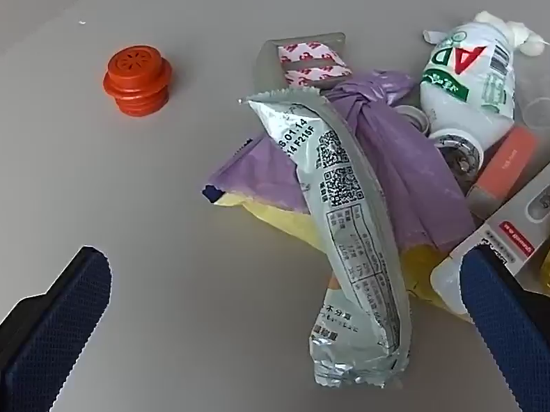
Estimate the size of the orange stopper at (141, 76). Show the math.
True size ≈ 3.9 cm
Endpoints: (115, 102), (163, 57)
Size in pixels = √((163 − 115)² + (102 − 57)²) = 66 px
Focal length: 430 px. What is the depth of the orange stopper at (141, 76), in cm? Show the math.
Depth = focal length × true size / size in pixels = 430 × 3.9 / 66 = 25.4 cm
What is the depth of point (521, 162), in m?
0.219
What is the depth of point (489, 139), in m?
0.216
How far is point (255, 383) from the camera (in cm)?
15.6
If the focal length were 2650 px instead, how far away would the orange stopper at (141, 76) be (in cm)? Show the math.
Depth = focal length × true size / size in pixels = 2650 × 3.9 / 66 = 156.6 cm
